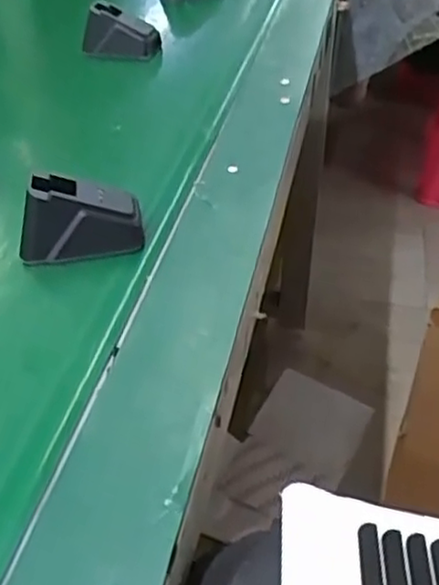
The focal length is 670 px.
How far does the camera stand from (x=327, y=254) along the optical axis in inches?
57.34

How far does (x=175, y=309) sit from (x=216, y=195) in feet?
0.324

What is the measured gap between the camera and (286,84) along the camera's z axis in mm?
530

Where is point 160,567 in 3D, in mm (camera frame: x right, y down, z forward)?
(-20, 94, 236)

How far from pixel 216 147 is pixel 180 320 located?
0.162 meters

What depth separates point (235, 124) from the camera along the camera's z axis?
19.45 inches

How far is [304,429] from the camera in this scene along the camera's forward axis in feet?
3.832

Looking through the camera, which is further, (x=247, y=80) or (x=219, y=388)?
(x=247, y=80)

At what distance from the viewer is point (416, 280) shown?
147.6 cm

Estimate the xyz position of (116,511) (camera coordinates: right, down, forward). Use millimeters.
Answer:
(-38, 81, 252)

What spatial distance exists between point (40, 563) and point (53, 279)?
0.548ft

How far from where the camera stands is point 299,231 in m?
1.051

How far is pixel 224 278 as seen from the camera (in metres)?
0.353

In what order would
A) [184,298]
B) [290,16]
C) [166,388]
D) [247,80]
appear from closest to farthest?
[166,388], [184,298], [247,80], [290,16]

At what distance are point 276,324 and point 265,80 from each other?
32.04 inches

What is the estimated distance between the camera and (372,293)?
145.3 cm

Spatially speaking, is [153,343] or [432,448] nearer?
[153,343]

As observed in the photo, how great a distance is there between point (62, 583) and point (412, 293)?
1.307 meters

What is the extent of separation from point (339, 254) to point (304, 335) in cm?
27.8

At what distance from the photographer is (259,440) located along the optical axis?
1.158 metres

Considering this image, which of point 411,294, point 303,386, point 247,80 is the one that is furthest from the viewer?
point 411,294

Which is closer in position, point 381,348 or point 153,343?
point 153,343

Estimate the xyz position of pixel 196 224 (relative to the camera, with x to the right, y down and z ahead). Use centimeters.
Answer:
(-1.3, -3.9, 38.4)
